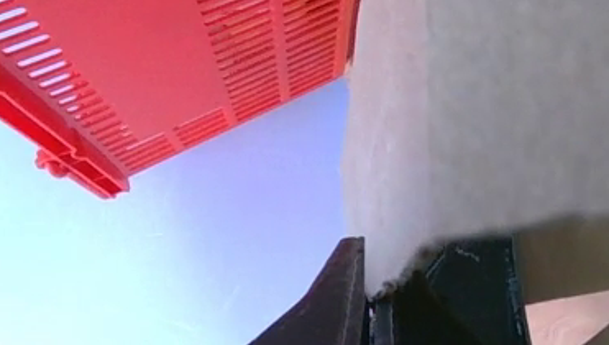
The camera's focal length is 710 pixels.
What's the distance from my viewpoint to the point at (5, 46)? Approximately 14.0 inches
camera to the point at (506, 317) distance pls Approximately 7.8 inches
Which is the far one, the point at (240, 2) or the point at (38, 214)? The point at (38, 214)
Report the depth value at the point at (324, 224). Approximately 29.0 inches
